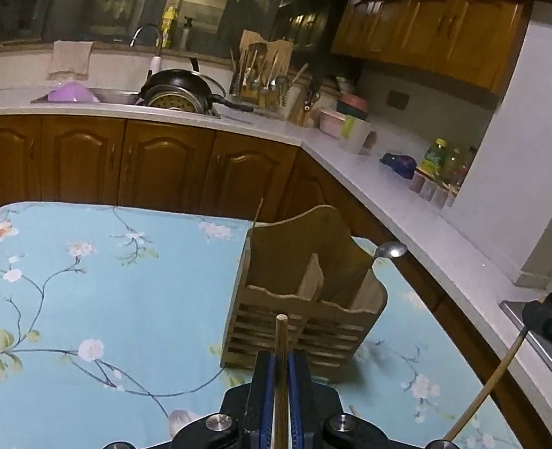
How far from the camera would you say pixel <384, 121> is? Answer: Approximately 171.4cm
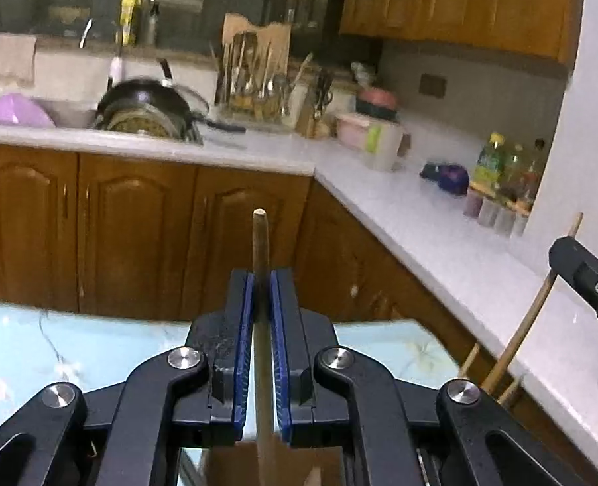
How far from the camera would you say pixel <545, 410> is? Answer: Approximately 46.2cm
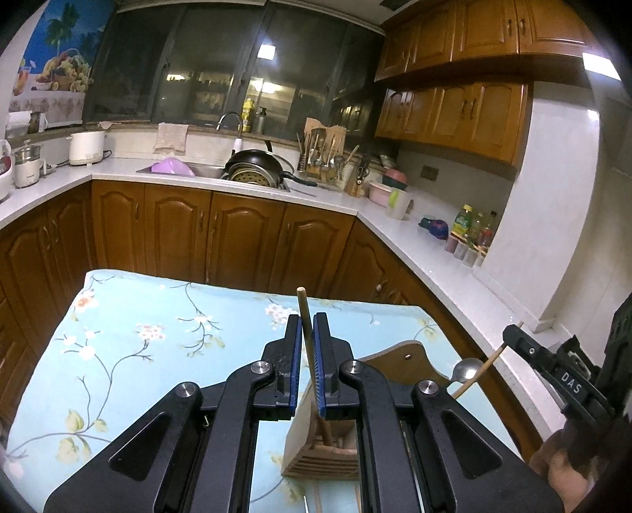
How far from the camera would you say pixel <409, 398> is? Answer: Approximately 6.3cm
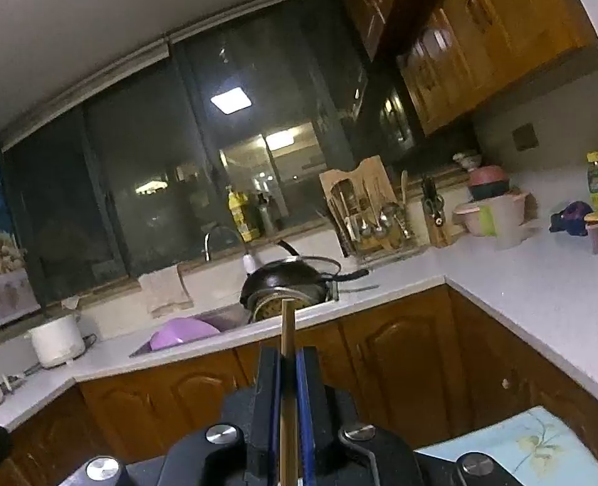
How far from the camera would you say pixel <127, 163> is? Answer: Approximately 193.5cm
